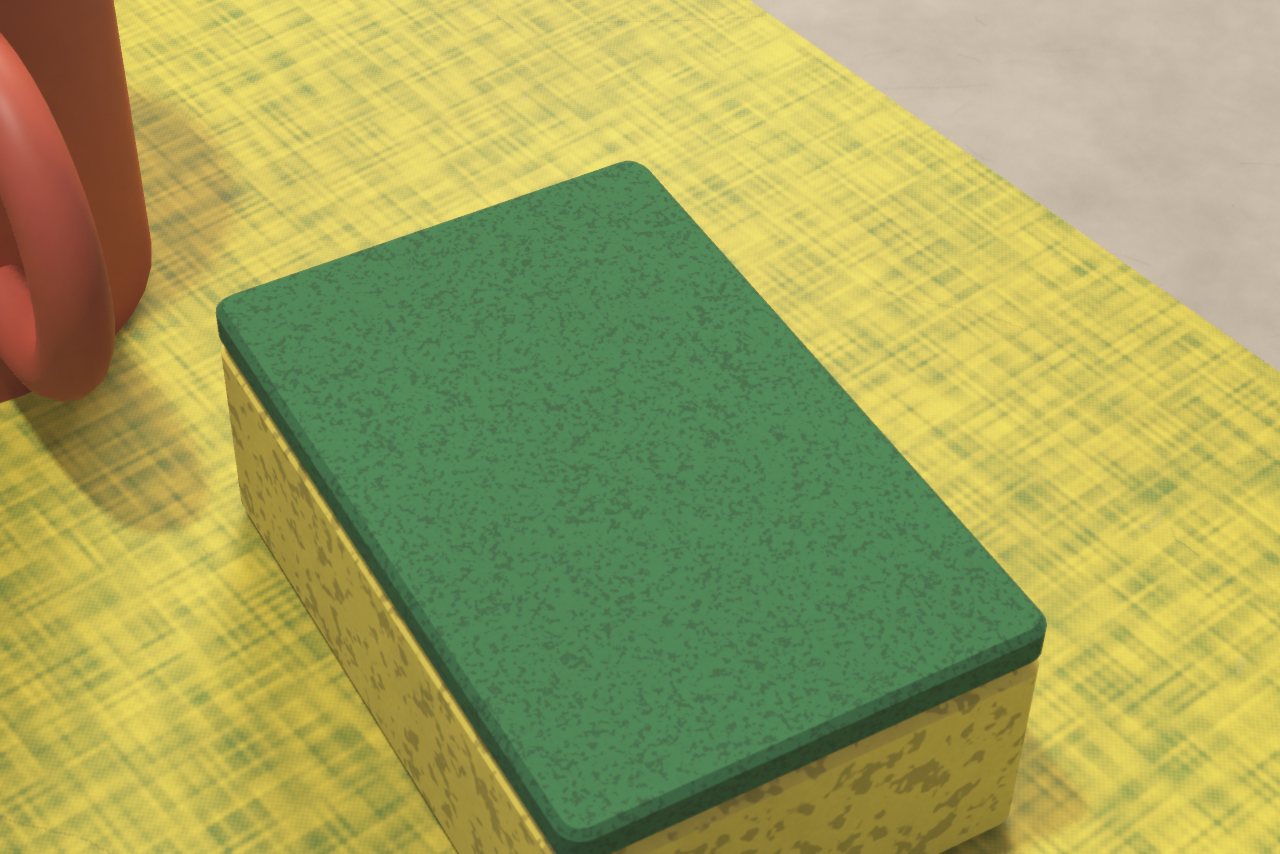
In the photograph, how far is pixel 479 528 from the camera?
11.79 inches

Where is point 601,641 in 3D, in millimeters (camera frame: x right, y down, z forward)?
(-4, 24, 287)

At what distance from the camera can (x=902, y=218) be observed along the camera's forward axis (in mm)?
401

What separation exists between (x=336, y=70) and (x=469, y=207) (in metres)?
0.043

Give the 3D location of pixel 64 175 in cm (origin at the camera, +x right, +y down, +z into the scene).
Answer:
(-7.0, -3.1, 30.9)

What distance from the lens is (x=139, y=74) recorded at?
1.391 ft

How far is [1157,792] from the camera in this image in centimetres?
32.1

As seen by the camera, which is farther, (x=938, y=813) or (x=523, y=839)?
(x=938, y=813)

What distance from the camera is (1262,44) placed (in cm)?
147.8

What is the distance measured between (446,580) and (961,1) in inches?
49.52

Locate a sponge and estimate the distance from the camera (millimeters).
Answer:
[621, 544], 298 millimeters

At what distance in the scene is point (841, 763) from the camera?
28.6 centimetres

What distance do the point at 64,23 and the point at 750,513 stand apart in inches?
4.61

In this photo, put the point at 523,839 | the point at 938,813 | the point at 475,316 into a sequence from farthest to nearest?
1. the point at 475,316
2. the point at 938,813
3. the point at 523,839

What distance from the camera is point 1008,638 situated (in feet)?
0.948

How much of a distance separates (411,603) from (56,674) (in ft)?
0.215

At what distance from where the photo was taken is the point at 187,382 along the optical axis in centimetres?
37.1

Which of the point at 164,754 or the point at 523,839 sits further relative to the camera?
the point at 164,754
